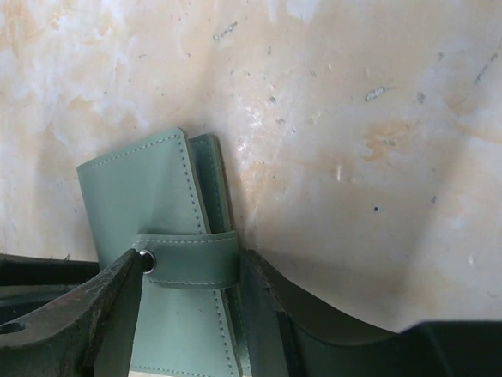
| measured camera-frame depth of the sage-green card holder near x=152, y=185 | 15.5 centimetres |
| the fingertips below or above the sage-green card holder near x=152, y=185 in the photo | below |
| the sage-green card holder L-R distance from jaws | 1.7 centimetres to the left |
